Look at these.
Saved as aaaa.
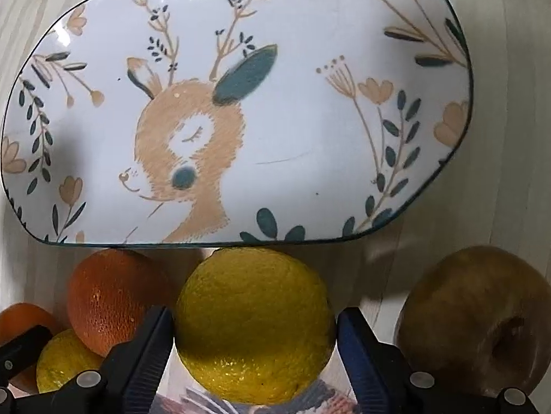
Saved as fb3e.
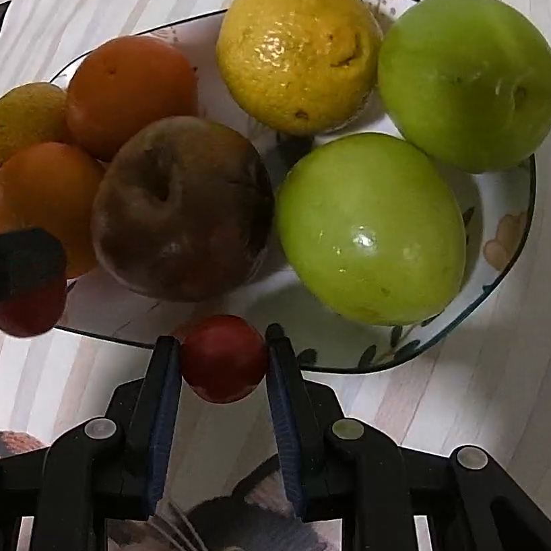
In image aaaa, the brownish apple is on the right.
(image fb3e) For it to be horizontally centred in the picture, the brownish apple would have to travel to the right.
